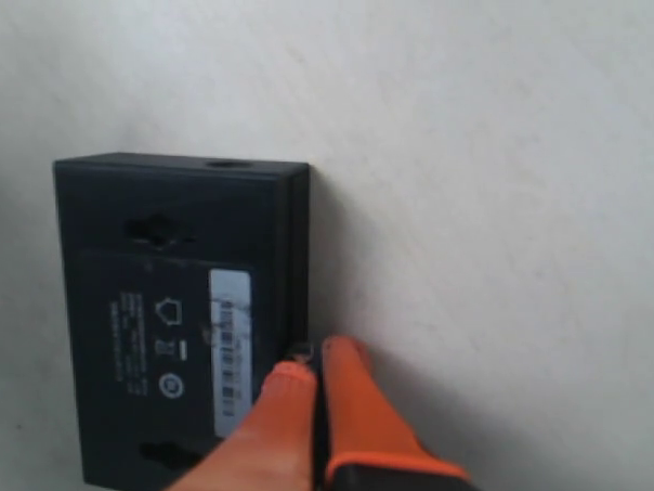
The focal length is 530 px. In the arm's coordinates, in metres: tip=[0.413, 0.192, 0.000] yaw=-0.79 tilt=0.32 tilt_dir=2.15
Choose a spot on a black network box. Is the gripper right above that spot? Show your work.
Black network box: at (185, 249)
Spot straight below the gripper: (350, 329)
Gap right in the image ≈ -0.027 m
Gap up in the image ≈ 0.031 m
Image right, in the arm's axes = (cos(yaw), sin(yaw)) = (cos(-0.79), sin(-0.79)) = (0.704, -0.710)
Image up, in the arm's axes = (-sin(yaw), cos(yaw)) = (0.710, 0.704)
Move = gap right × image right + gap up × image up = -0.027 × (0.704, -0.710) + 0.031 × (0.710, 0.704) = (0.003, 0.041) m
Goal = tip + move = (0.413, 0.192) + (0.003, 0.041) = (0.416, 0.233) m
Length of the move = √(0.003² + 0.041²) = 0.041 m
Lined up (within 0.02 m)? 0.041 ≥ 0.02, so no
